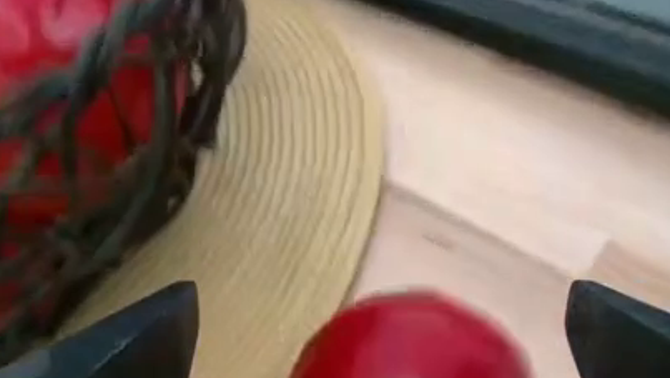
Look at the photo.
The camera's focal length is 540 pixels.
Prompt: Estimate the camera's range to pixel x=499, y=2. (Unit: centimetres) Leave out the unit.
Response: 26.8

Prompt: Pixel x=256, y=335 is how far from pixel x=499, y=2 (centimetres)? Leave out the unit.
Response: 19.6

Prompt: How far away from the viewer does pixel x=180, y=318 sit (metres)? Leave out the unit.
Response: 0.094

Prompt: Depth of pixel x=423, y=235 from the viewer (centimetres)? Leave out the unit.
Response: 20.8

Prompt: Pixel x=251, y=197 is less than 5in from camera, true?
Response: no

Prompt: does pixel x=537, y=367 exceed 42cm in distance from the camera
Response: no

